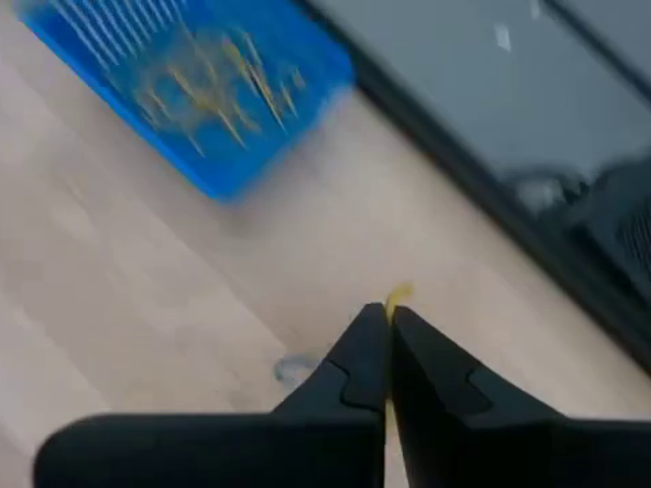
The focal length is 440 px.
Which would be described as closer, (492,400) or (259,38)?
(492,400)

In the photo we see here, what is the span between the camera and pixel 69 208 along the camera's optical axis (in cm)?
28.4

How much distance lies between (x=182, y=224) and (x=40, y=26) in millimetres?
130

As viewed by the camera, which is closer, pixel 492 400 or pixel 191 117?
pixel 492 400

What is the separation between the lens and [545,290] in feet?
0.960

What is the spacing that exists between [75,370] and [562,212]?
32.6 cm

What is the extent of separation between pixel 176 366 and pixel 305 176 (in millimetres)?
144

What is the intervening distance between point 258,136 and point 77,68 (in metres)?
0.106

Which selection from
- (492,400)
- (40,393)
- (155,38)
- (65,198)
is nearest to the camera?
(492,400)

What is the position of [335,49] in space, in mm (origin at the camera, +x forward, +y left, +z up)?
(256, -6, 113)

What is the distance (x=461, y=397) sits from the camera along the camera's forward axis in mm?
62

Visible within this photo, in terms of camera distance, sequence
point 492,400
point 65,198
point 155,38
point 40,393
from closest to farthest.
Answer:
point 492,400
point 40,393
point 65,198
point 155,38

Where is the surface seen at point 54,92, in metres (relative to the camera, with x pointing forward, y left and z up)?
(0.300, 0.179, 0.100)

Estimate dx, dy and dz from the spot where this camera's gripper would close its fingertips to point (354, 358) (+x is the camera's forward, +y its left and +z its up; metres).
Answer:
(-0.034, 0.012, -0.001)

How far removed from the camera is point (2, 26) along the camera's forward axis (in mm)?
307

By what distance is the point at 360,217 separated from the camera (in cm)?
29.6

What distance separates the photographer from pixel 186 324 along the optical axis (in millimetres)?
274

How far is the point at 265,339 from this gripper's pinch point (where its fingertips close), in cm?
17.9

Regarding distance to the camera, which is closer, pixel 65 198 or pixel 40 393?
pixel 40 393

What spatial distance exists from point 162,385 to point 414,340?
0.224 metres

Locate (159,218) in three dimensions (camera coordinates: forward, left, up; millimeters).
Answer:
(287, 105, 16)

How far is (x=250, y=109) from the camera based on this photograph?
30.1 cm

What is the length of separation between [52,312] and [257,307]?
12.0 cm

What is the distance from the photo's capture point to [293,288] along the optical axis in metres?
0.283

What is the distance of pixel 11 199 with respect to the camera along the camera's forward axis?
11.12 inches

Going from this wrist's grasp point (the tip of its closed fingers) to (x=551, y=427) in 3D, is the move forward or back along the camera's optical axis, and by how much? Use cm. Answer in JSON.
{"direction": "back", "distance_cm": 7.1}

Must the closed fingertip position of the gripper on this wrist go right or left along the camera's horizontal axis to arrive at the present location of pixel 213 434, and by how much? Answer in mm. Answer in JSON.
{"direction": "left", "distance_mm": 26}
